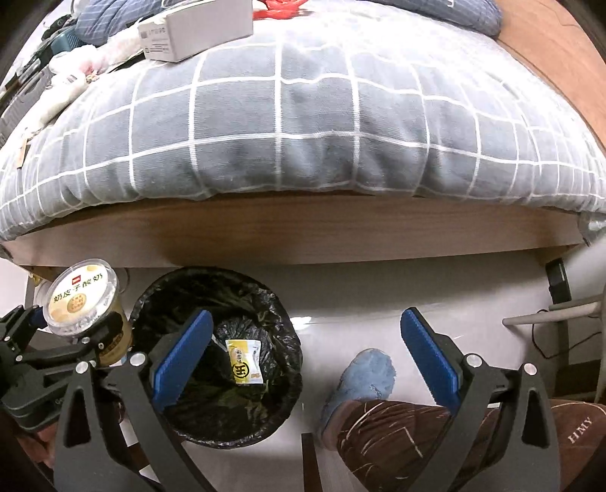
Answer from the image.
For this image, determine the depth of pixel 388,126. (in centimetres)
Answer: Close to 11.6cm.
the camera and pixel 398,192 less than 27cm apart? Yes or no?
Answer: yes
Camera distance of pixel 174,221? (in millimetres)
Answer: Close to 203mm.
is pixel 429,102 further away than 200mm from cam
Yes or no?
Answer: no
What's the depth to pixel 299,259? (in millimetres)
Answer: 322mm from the camera.
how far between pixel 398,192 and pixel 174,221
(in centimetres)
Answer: Roughly 20.2cm in a straight line.
